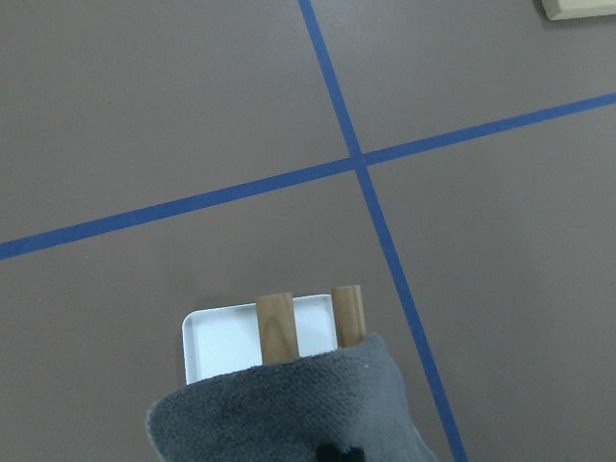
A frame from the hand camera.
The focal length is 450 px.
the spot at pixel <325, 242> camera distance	32.7 centimeters
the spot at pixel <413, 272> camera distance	34.1 centimeters
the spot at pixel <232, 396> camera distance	15.2 centimeters
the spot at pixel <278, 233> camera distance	31.9 centimeters
